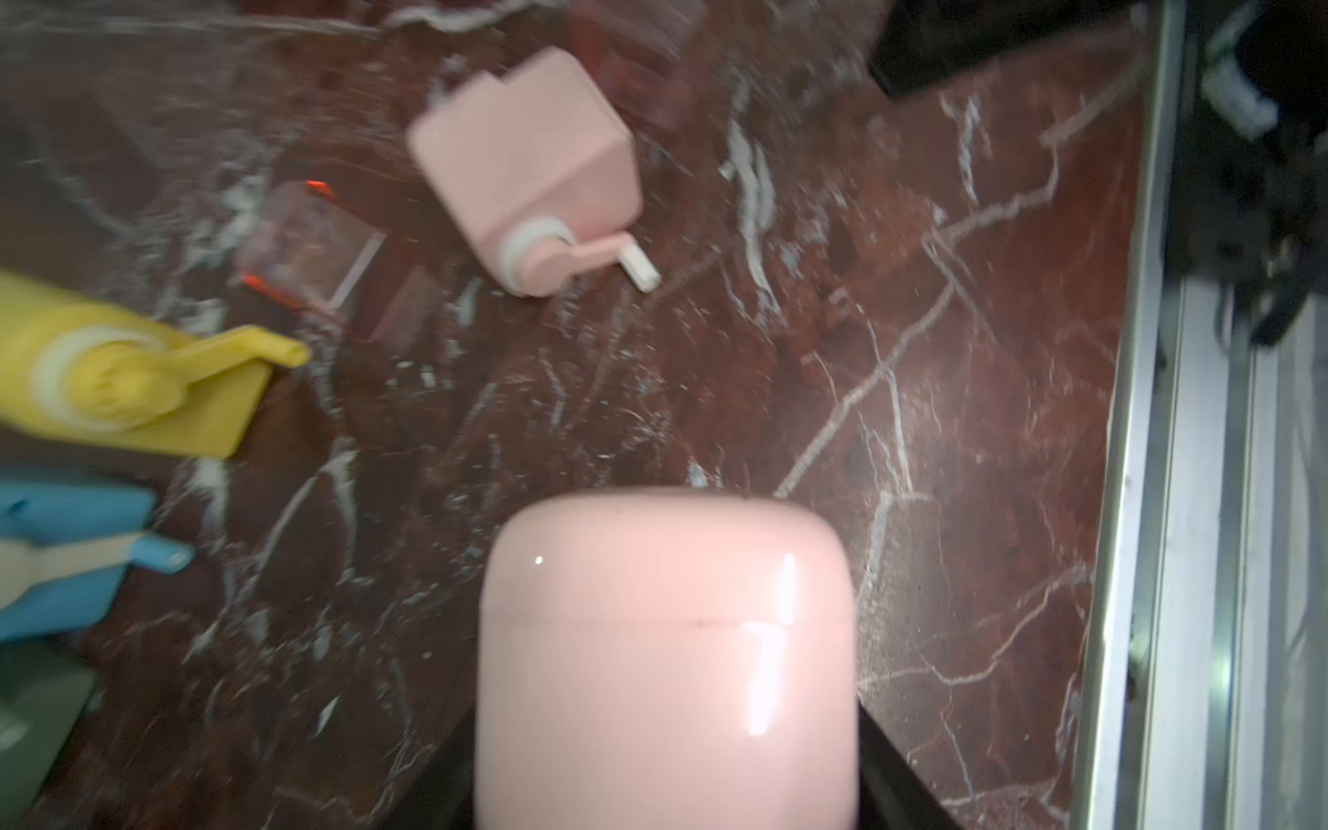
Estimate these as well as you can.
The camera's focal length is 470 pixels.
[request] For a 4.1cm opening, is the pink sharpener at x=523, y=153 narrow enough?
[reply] no
